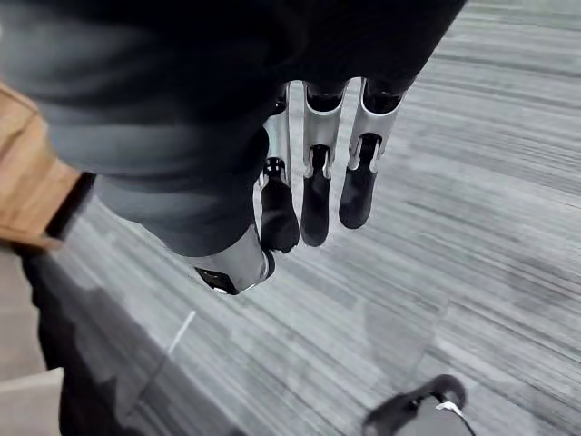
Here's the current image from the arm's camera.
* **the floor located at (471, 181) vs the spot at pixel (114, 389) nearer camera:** floor located at (471, 181)
